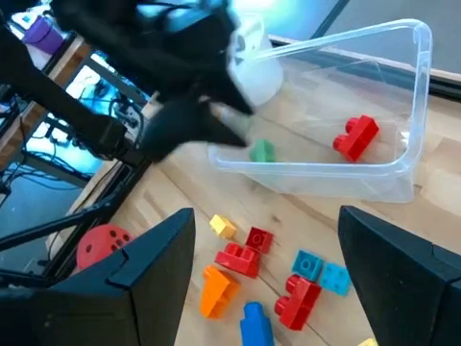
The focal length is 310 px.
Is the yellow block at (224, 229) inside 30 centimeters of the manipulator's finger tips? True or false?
False

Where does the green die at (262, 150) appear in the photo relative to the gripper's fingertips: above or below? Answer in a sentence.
The green die at (262, 150) appears above the gripper's fingertips in the photo.

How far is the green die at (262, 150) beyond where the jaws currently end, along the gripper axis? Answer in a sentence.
The axial distance from the jaws to the green die at (262, 150) is 42.5 centimeters.

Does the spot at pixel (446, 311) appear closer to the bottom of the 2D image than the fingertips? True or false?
True.

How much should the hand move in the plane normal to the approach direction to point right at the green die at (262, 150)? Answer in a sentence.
The sideways and vertical offset from the gripper's axis to the green die at (262, 150) is 2.2 centimeters to the right and 10.0 centimeters down.

